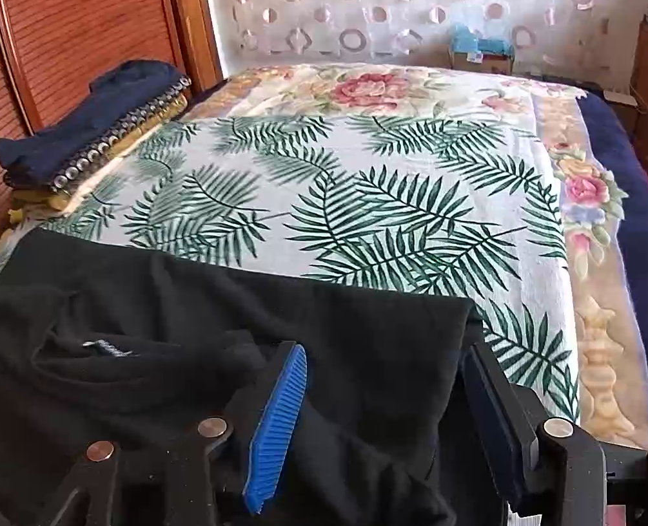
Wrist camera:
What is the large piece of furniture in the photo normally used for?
Sleeping
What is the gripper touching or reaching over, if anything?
A piece of dark fabric
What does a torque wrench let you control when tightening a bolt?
How much turning force is applied
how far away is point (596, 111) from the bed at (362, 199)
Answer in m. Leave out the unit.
1.153
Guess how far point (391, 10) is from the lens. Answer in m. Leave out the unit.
1.770
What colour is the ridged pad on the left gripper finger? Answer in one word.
Blue
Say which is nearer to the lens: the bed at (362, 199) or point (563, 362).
point (563, 362)
